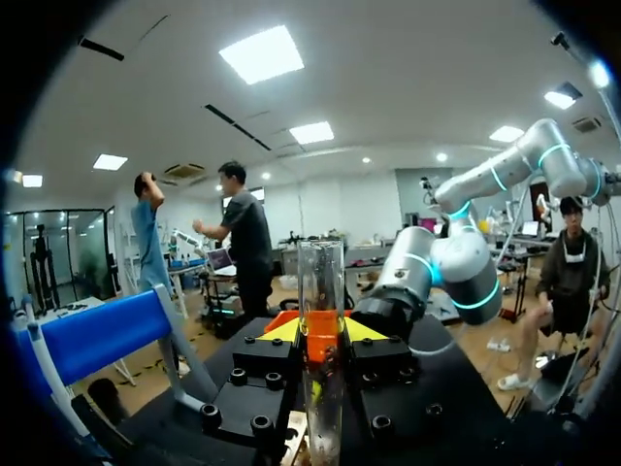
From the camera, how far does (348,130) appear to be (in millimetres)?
2983

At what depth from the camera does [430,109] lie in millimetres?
2175

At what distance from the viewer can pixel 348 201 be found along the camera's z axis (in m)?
5.199

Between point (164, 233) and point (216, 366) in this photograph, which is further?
point (164, 233)

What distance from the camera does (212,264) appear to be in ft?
6.368

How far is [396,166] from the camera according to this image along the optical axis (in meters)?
4.779

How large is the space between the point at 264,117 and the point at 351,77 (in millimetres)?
1264

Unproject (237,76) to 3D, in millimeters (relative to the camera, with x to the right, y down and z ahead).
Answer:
(-804, -1608, 1373)

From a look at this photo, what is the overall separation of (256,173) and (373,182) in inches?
114.89

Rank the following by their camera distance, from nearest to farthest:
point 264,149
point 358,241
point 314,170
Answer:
point 264,149
point 314,170
point 358,241

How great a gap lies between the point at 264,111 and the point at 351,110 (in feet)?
3.798

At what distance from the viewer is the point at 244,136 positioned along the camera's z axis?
2680 mm

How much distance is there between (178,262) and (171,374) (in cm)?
340.8

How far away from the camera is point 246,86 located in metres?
1.588

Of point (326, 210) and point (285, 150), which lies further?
point (326, 210)

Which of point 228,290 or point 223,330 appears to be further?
point 228,290

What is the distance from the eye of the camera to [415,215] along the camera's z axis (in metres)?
4.825

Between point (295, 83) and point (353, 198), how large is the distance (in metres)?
3.703

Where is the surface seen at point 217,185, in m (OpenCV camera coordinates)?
(-2.656, -1.477, 4.712)

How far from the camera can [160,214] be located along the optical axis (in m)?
3.783

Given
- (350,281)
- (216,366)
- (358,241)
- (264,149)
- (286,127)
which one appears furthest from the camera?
(358,241)

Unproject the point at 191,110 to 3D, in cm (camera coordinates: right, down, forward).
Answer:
(-149.3, -153.8, 166.1)

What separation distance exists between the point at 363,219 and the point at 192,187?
441.3 cm
